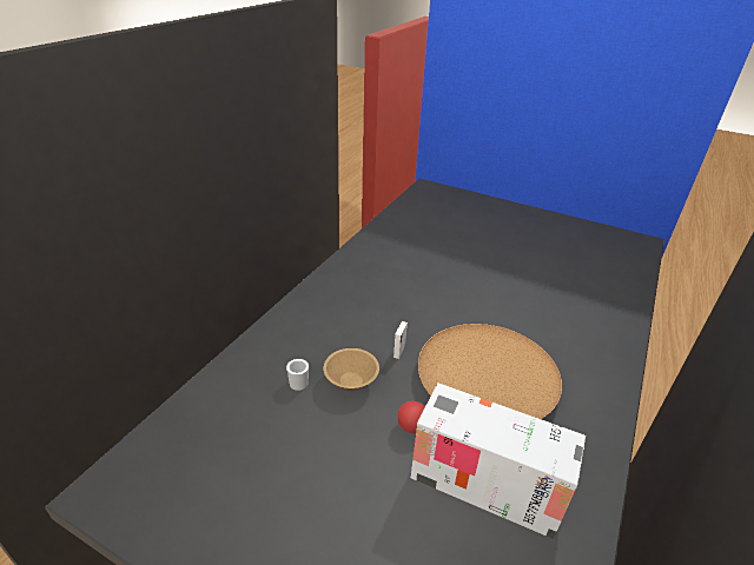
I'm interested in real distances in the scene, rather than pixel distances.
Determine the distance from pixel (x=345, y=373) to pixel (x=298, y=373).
8cm
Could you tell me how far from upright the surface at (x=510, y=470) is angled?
0 deg
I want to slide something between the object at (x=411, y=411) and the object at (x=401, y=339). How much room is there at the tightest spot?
11cm
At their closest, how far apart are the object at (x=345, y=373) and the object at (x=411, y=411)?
6cm
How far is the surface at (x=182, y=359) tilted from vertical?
0 deg
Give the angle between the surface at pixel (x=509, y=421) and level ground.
0 deg
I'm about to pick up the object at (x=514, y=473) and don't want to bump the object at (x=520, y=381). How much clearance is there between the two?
3cm
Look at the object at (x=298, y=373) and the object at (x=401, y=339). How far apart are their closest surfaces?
14cm
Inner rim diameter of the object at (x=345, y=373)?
7cm
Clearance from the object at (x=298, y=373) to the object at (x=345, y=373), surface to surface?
2cm
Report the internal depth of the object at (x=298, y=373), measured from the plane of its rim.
3cm
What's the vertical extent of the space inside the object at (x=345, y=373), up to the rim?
3cm
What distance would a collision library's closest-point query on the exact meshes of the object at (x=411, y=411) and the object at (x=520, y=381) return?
2cm
